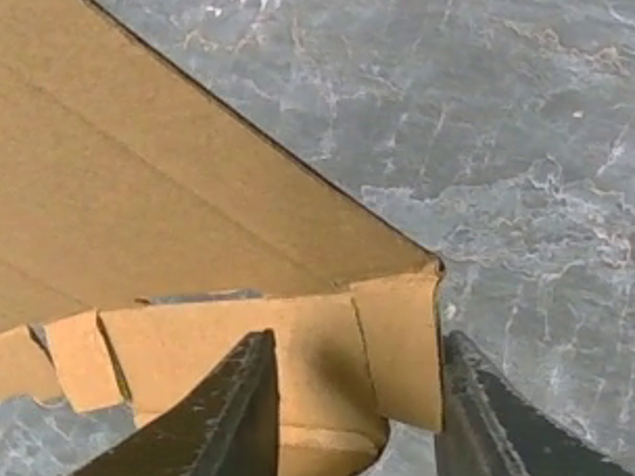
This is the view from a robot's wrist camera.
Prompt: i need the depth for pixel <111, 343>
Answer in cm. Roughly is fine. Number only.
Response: 20

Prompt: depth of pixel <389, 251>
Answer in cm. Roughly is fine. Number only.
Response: 15

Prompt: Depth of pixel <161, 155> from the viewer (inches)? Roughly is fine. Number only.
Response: 5

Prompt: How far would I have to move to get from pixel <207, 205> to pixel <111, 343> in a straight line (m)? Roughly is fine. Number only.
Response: 0.07

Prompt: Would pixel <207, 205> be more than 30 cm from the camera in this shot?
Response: no

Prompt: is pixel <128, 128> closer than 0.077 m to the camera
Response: no

